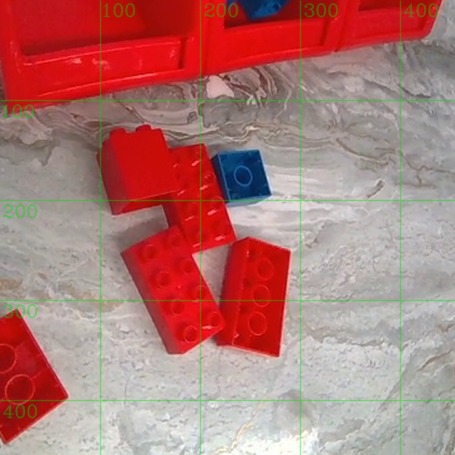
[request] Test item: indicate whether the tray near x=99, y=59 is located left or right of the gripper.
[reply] left
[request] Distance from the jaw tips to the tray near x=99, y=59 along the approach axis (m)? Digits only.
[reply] 0.194
